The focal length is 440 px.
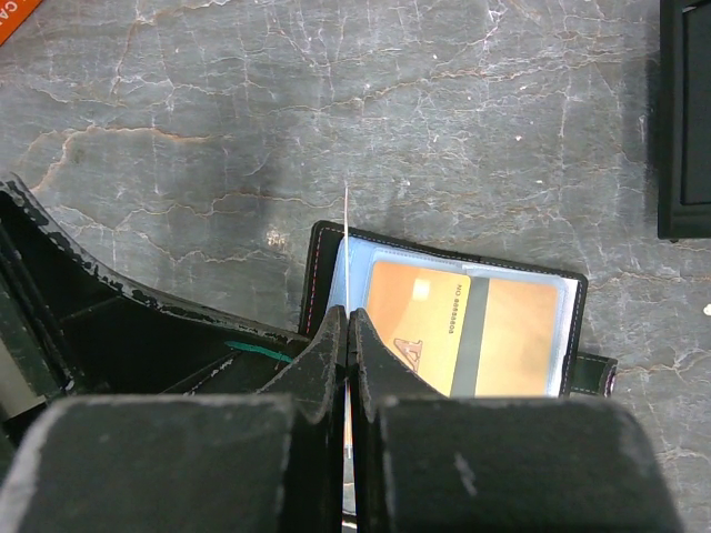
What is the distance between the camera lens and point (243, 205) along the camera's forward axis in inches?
9.37

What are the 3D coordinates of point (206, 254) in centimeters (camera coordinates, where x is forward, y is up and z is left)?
(23.8, 0.7, 8.1)

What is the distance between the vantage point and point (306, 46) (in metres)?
0.237

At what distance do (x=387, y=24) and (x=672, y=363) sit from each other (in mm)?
238

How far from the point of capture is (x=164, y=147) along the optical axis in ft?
0.787

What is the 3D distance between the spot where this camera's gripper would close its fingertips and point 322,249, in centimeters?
4.7

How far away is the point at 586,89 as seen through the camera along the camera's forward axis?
232 millimetres

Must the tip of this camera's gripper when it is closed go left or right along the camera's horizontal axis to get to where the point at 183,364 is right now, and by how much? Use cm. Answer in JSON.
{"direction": "left", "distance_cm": 5.3}

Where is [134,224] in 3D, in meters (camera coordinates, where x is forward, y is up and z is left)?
(0.240, 0.024, 0.121)

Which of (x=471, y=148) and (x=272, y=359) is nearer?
(x=272, y=359)

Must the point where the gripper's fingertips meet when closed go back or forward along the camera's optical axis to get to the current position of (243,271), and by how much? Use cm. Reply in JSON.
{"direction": "forward", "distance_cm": 8.8}

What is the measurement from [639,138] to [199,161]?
0.238 m

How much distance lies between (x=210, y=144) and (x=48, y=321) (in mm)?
158

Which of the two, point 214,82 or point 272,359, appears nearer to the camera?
point 272,359

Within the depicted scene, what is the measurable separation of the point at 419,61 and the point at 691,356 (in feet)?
0.705

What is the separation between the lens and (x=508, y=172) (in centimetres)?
23.3

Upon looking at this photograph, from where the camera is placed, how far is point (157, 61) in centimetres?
24.0

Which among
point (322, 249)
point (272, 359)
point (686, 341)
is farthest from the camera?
point (686, 341)

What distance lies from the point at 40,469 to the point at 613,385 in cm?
25.9

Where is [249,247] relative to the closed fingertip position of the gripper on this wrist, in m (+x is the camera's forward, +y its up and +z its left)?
(0.088, 0.029, 0.055)

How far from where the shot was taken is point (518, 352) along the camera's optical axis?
230 mm

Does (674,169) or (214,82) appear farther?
(214,82)

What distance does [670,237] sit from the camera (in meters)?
0.200

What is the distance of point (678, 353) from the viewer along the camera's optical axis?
0.229m

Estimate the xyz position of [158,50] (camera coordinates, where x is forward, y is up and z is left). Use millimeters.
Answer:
(240, 121, 109)

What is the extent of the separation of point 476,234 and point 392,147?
6.5 centimetres

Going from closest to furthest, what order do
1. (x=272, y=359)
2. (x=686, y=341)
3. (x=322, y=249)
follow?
1. (x=272, y=359)
2. (x=322, y=249)
3. (x=686, y=341)
